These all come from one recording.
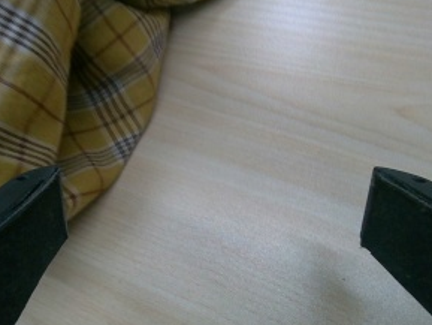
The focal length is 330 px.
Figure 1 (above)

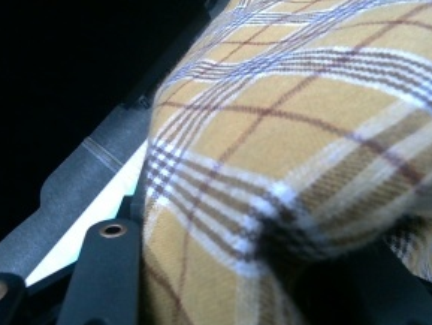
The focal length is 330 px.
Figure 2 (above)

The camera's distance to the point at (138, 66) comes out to 52 in.
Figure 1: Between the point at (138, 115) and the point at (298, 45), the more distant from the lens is the point at (298, 45).
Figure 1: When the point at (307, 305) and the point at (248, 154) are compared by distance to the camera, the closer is the point at (307, 305).
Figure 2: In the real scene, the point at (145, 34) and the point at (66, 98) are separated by 16 in, point to point.
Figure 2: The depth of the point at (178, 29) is 56 in.
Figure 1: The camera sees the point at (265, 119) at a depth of 6 in.
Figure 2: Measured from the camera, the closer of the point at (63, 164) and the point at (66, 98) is the point at (66, 98).
